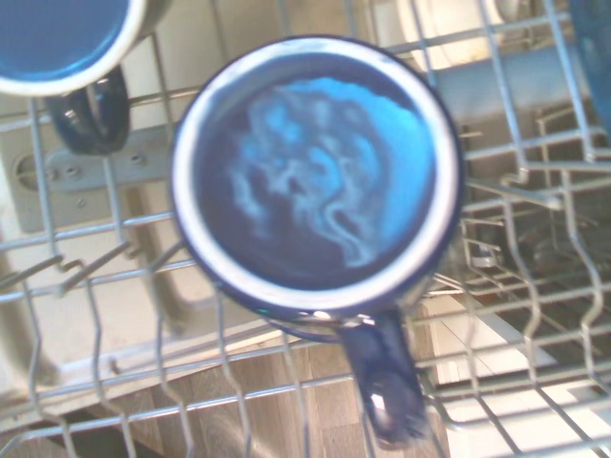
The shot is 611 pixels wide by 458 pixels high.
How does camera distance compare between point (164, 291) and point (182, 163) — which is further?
point (164, 291)

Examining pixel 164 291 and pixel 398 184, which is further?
pixel 164 291

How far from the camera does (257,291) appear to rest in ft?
0.544

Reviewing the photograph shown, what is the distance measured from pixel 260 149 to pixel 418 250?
5.8 cm

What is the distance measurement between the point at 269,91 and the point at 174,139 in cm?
3.4

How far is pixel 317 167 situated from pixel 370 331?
0.052m

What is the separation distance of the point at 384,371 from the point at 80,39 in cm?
15.0

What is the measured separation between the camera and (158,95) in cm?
27.5

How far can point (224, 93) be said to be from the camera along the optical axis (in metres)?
0.180

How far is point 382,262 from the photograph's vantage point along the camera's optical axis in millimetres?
165

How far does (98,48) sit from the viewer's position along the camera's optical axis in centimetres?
19.7

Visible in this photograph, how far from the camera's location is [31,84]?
0.196 metres

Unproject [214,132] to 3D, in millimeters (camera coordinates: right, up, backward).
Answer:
(-31, 31, -178)

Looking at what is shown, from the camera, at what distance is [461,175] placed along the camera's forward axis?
16.9 cm

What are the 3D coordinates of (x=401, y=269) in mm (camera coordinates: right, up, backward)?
(25, -11, -163)

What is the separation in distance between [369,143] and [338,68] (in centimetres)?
2.6

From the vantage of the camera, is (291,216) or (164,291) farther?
(164,291)

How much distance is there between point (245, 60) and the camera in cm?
18.2

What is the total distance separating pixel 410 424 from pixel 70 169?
0.229 m

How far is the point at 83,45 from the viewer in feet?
0.647

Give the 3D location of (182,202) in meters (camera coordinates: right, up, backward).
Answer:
(-0.040, 0.009, -0.174)
